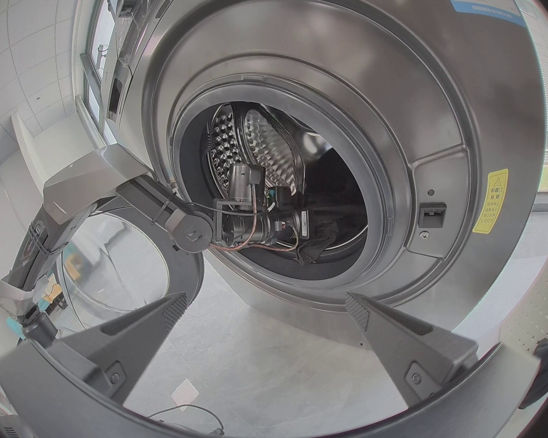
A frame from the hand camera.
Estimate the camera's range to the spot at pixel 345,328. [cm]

Around 32.2 centimeters.

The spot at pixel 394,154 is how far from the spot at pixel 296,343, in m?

Around 0.562 meters.

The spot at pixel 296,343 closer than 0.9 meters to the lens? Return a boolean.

True

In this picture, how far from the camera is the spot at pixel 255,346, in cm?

Around 49.5 centimeters.

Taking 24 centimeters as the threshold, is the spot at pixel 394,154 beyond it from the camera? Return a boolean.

False

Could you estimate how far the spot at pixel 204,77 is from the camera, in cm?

Around 12.2 centimeters.

